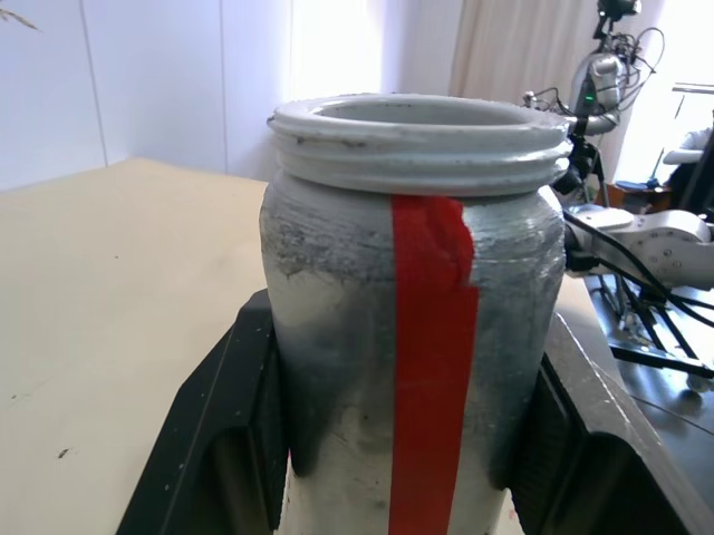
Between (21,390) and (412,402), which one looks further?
(21,390)

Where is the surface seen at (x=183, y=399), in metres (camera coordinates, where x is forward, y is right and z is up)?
(0.063, -0.025, -0.019)

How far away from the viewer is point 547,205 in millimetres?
62

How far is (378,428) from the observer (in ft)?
0.209

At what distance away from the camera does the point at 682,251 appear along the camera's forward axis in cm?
36.7

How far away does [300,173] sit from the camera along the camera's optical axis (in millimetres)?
59

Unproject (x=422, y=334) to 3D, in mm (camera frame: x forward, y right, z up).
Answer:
(58, 9, -9)

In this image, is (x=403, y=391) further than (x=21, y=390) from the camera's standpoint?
No

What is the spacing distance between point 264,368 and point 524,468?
0.146ft

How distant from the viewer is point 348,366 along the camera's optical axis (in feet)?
0.201

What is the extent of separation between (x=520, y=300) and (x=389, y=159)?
2.6 cm

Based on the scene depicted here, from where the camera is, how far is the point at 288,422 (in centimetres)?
7.5

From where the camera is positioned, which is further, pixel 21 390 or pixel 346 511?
pixel 21 390

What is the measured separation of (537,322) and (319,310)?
0.100 feet

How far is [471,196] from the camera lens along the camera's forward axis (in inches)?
2.26

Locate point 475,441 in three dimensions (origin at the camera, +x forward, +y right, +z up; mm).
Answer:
(65, 18, -26)

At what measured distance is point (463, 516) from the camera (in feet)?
0.240

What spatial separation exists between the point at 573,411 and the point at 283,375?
4.3 cm

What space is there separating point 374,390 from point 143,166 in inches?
34.30

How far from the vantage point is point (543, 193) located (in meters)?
0.063
